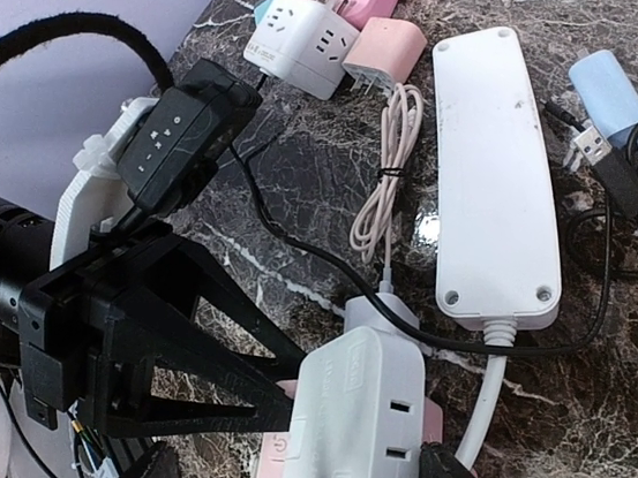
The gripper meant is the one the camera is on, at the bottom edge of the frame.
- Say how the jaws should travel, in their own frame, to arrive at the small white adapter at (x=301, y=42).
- Right by 0.2 cm; up by 11.8 cm; forward by 20.2 cm
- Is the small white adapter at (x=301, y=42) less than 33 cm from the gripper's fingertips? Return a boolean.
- True
